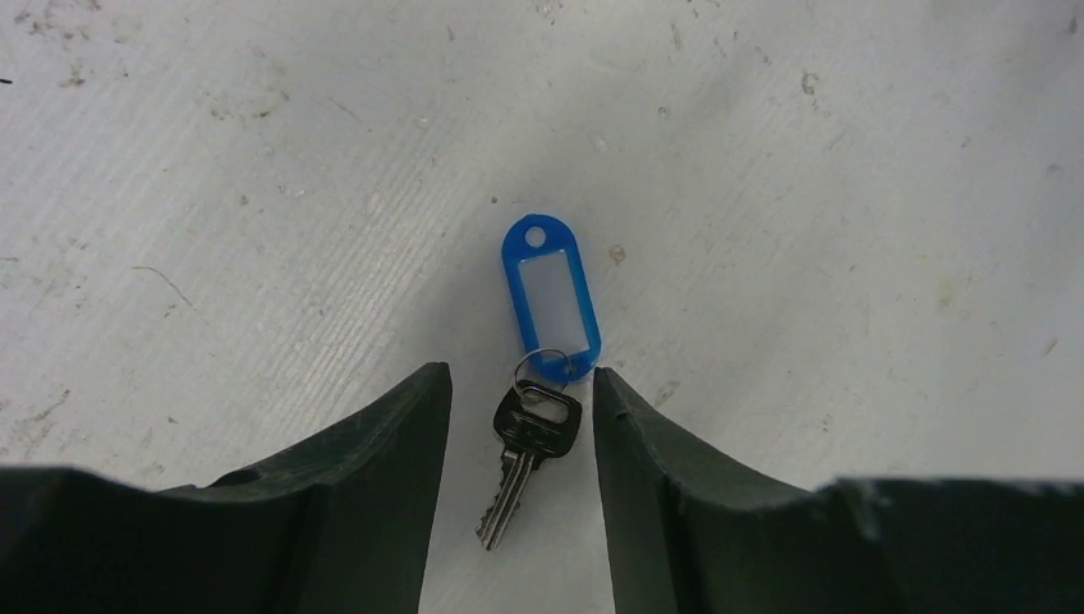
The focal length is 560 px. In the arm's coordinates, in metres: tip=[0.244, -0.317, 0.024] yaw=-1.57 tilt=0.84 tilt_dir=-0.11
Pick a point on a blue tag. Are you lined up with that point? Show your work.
Blue tag: at (540, 252)
Going straight down, the gripper lands at: (516, 369)
Error right in the image ≈ 0.007 m
Error up in the image ≈ 0.034 m
Image right, in the arm's axes = (cos(yaw), sin(yaw)) = (cos(-1.57), sin(-1.57)) = (0.001, -1.000)
Image up, in the arm's axes = (-sin(yaw), cos(yaw)) = (1.000, 0.001)
Move = error right × image right + error up × image up = 0.007 × (0.001, -1.000) + 0.034 × (1.000, 0.001) = (0.034, -0.007) m
Goal = tip + move = (0.244, -0.317) + (0.034, -0.007) = (0.278, -0.324) m
Distance to move = √(0.034² + (-0.007)²) = 0.035 m
Lined up (within 0.02 m)? 0.035 ≥ 0.02, so no
